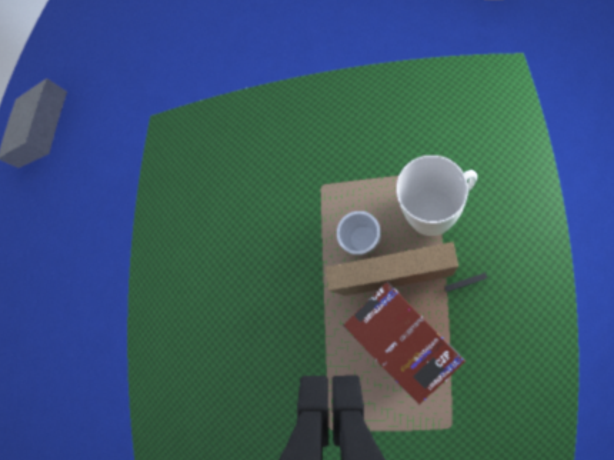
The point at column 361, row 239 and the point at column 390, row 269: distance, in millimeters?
133 mm
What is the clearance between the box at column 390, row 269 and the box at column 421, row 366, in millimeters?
12 mm
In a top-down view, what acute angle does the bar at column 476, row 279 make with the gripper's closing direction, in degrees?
14 deg
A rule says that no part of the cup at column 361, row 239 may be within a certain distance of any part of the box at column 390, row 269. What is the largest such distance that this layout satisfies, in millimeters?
20 mm
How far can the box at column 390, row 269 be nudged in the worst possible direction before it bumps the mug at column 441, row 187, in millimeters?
27 mm
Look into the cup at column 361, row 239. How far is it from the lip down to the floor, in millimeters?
47 mm
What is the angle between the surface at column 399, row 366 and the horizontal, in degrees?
0 deg
